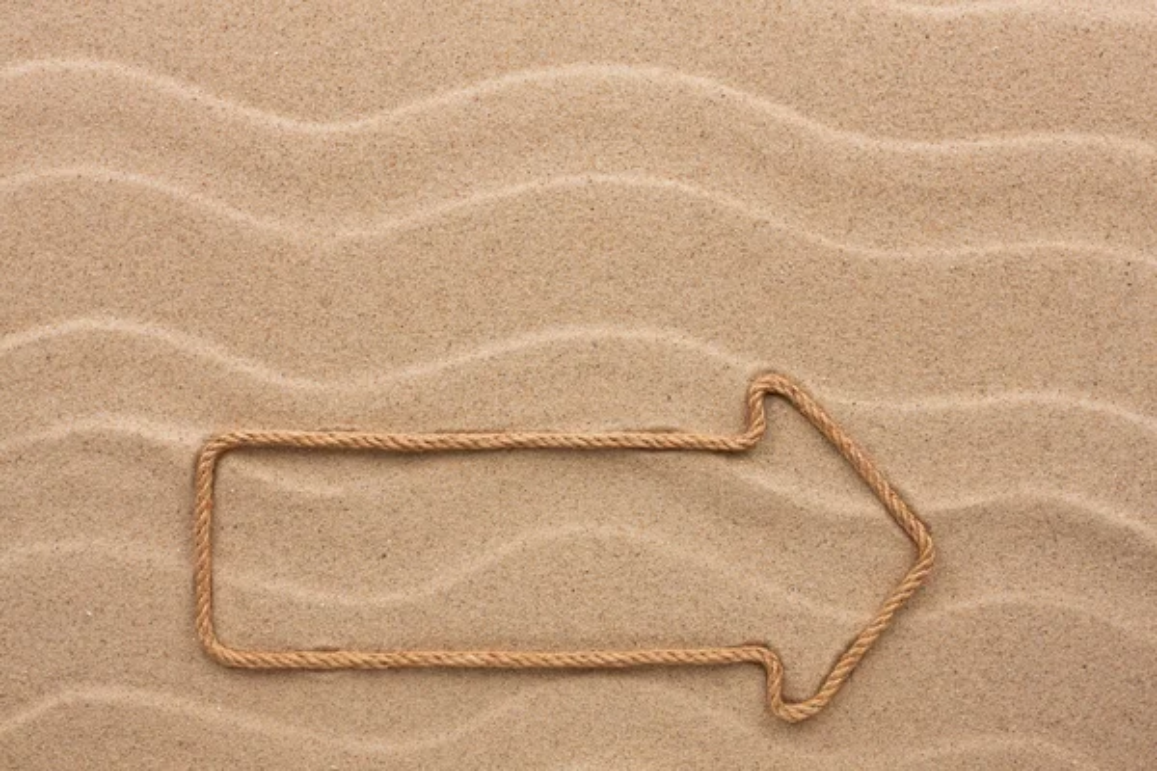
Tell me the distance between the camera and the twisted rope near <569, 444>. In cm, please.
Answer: approximately 64.1 centimetres
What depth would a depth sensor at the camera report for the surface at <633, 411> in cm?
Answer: approximately 64.7 centimetres
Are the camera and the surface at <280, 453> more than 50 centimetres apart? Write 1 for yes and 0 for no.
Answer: 1
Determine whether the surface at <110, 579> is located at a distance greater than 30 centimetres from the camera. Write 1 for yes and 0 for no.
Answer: 1
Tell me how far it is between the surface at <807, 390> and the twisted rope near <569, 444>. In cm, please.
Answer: approximately 10.1 centimetres
